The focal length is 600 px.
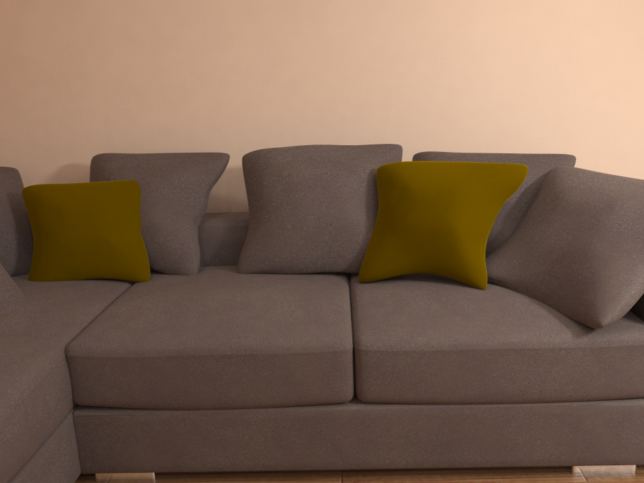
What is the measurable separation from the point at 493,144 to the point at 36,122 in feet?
8.27

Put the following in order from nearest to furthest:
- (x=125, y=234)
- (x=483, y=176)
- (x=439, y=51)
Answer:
(x=483, y=176) → (x=125, y=234) → (x=439, y=51)

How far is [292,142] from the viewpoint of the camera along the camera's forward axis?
10.8 ft

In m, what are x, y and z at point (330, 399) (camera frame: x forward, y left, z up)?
(2.08, -0.03, -0.54)

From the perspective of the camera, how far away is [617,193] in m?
2.20

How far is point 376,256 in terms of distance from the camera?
8.38ft

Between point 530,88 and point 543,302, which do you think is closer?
point 543,302

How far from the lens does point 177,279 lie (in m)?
2.72

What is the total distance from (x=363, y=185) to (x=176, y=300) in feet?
3.17

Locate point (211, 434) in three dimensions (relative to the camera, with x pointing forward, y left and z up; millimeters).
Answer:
(2122, 389, -679)

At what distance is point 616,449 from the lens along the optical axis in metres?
2.10

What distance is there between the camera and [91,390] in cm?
209

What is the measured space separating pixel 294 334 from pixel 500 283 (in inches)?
34.2

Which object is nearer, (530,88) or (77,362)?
(77,362)

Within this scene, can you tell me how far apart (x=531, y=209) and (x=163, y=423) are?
1657mm

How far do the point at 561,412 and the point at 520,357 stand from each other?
262 mm

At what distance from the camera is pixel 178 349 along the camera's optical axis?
2042 millimetres

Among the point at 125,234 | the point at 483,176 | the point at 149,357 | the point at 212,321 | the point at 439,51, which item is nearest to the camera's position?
the point at 149,357

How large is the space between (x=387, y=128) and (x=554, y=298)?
1449mm

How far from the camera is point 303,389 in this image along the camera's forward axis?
6.77ft

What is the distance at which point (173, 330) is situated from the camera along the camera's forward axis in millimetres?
2125

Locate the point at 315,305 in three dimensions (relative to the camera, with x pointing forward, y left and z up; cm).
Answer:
(231, 3, -25)
